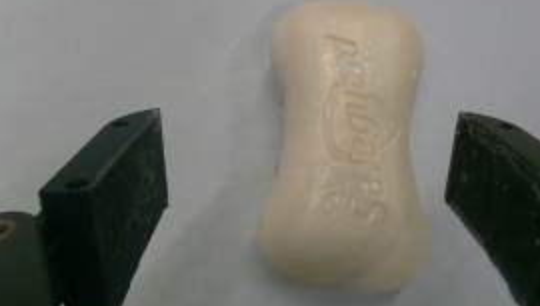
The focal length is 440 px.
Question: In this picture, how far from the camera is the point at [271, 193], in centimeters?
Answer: It's about 13.3 cm away.

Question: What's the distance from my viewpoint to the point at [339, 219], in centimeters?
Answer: Maybe 11.9 cm.

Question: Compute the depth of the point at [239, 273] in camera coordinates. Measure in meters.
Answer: 0.143 m, roughly.

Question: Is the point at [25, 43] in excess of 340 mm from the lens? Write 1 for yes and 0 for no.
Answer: 0

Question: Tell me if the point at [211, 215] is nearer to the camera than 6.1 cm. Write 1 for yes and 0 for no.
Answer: 0

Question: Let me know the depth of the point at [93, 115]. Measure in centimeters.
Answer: About 15.4 cm.

